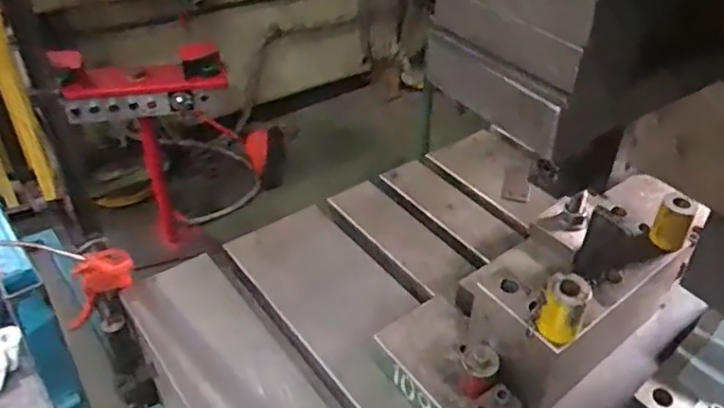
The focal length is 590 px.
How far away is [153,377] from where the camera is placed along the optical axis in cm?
78.1

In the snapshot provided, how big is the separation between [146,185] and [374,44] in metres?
0.953

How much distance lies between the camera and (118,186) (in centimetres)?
214.9

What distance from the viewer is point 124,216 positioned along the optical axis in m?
2.177

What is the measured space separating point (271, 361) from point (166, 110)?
1143 mm

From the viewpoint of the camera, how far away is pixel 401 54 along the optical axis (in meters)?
2.317

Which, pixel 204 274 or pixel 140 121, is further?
pixel 140 121

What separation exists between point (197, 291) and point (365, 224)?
24.4 cm

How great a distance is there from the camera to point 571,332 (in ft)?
1.783

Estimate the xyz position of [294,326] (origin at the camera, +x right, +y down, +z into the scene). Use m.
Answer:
(-0.078, 0.147, 0.759)

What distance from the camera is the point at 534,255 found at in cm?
78.8

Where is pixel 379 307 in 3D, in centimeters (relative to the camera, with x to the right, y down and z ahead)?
(2.4, 12.8, 76.7)

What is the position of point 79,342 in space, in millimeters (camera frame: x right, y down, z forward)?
(-353, 172, 830)

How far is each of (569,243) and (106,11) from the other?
1591 mm

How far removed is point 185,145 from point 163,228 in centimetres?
32.2

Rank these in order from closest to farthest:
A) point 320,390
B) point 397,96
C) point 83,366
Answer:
point 320,390
point 83,366
point 397,96

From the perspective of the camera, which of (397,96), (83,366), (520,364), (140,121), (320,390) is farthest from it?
(397,96)

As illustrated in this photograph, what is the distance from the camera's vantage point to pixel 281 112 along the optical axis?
249.5 centimetres

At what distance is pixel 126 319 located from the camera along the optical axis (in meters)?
0.758

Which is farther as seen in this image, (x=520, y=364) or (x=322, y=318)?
(x=322, y=318)

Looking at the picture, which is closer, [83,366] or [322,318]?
[322,318]

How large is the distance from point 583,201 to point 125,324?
588 mm

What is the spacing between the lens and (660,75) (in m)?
0.243
